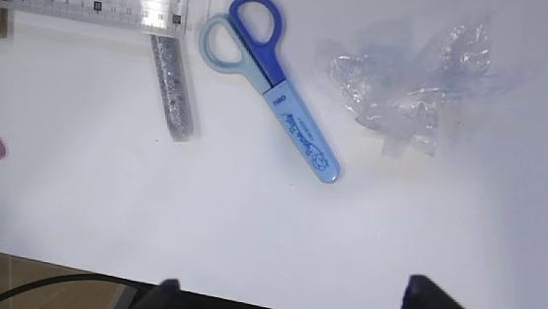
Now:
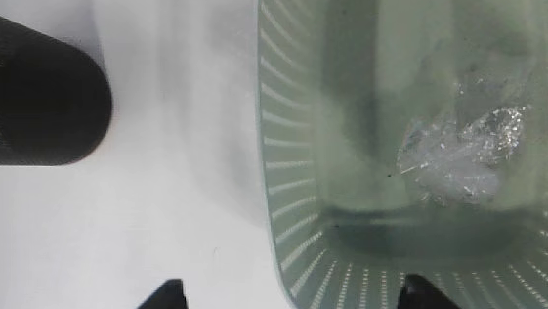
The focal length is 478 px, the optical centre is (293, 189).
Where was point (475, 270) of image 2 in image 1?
out of view
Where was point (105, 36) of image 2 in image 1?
out of view
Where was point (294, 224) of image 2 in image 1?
out of view
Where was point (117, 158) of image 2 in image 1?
out of view
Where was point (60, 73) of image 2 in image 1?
out of view
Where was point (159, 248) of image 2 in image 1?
out of view
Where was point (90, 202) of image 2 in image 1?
out of view
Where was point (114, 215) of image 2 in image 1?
out of view
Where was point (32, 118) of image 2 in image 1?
out of view
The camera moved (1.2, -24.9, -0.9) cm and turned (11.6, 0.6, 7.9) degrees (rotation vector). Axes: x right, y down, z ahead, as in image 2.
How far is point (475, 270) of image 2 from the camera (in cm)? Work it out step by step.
Same point in image 1: out of view, so can't triangulate
Depth by eye: about 27.0 cm
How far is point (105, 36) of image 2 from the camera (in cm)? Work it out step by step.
Same point in image 1: out of view, so can't triangulate
Depth by eye: about 30.5 cm
